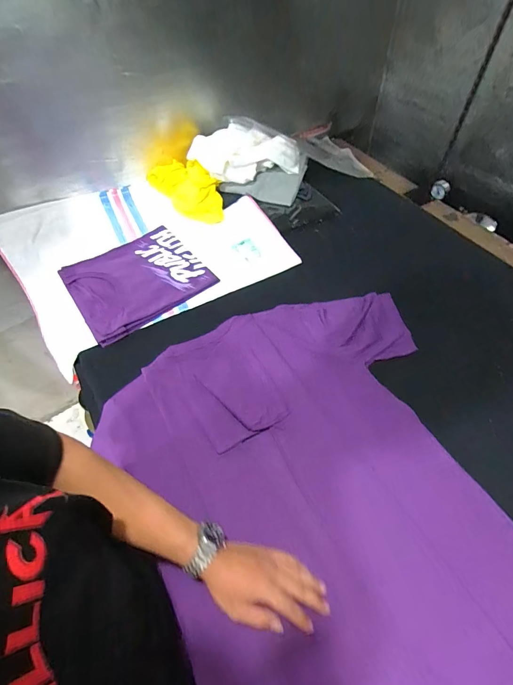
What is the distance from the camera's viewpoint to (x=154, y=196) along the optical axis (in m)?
1.05

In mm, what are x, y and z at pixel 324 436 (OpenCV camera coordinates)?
(128, 175, 625)

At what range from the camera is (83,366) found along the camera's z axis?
753 millimetres

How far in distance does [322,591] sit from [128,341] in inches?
24.15

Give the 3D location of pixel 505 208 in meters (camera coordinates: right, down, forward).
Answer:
(0.871, -0.467, 1.165)

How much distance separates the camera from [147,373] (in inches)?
27.70

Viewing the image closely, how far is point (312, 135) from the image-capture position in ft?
4.02

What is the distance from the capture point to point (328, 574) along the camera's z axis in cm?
52.4

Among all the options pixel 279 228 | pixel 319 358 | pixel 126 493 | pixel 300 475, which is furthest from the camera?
pixel 279 228

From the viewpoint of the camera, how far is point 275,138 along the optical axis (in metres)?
0.94

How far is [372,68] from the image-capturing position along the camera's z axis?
1203mm

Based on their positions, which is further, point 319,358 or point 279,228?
point 279,228

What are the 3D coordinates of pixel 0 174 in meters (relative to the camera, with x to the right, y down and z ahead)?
(-0.611, -0.400, 0.794)

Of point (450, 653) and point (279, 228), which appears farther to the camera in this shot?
point (279, 228)

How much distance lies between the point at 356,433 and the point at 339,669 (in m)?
0.33

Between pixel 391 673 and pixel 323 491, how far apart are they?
0.24 m

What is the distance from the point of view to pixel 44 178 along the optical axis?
33.73 inches

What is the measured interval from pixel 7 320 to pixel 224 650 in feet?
3.51

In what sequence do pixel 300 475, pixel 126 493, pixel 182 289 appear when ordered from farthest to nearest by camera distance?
1. pixel 182 289
2. pixel 300 475
3. pixel 126 493

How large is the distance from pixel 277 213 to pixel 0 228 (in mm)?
754

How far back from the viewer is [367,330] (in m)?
0.74

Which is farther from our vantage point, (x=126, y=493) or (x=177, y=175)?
(x=177, y=175)

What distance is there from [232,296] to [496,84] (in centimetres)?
98.9
